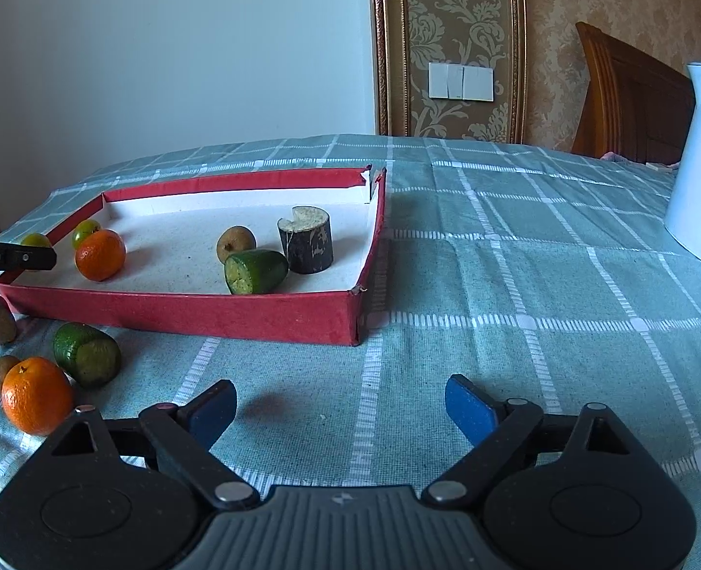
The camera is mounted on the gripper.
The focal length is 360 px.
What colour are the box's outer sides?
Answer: Red
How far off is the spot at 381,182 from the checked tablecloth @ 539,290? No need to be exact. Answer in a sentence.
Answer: distance from the checked tablecloth @ 539,290 to the spot at 381,182 is roughly 0.15 metres
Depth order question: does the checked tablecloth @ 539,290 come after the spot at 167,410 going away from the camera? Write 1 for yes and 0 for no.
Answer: 1
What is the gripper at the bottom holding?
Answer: Nothing
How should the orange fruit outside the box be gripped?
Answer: Gently, around its sides
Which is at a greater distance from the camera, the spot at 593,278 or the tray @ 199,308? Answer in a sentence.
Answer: Given the spot at 593,278 and the tray @ 199,308, the farther one from the lens is the spot at 593,278.
